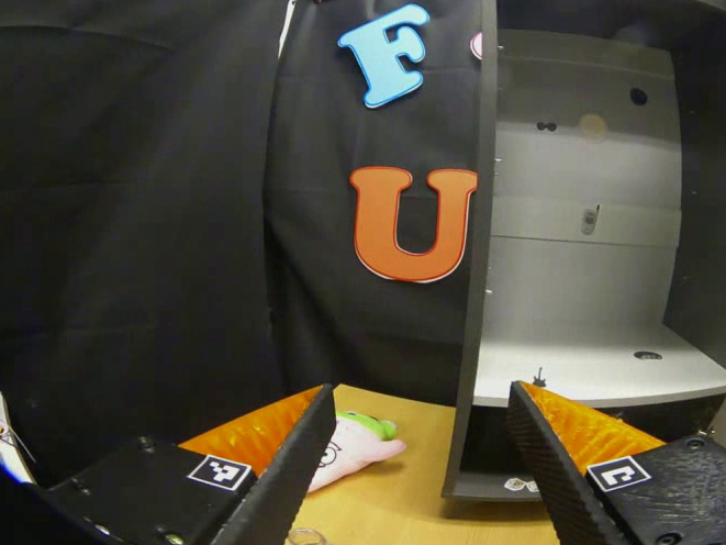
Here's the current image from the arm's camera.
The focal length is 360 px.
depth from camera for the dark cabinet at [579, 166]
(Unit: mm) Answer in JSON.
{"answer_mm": 436}
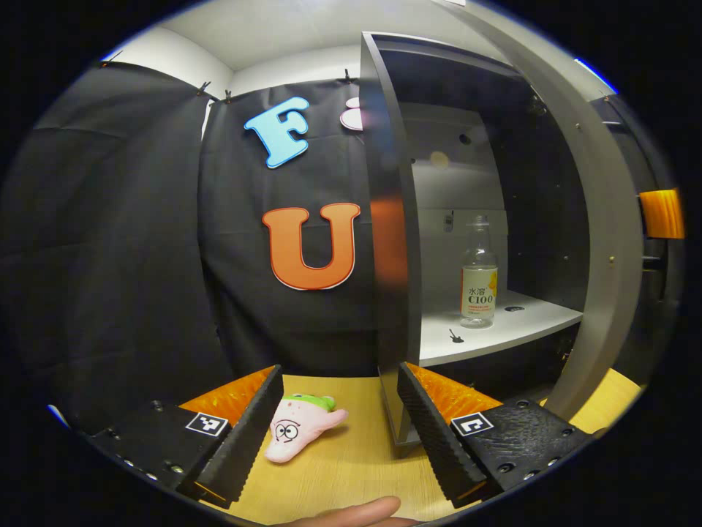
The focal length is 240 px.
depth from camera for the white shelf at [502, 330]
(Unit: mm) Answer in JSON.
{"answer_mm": 276}
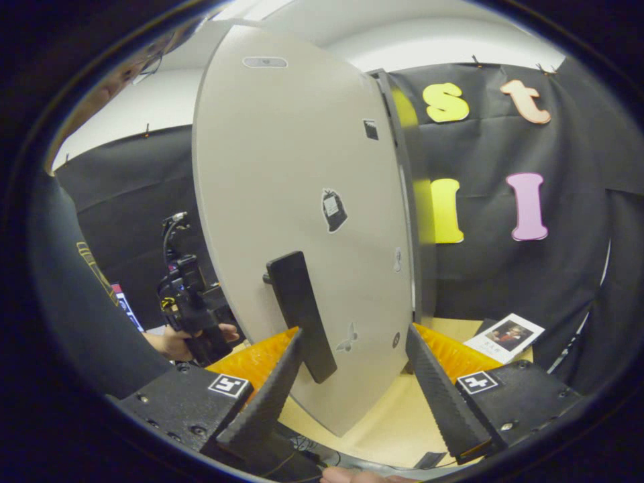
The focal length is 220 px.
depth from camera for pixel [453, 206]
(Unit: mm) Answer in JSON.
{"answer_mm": 721}
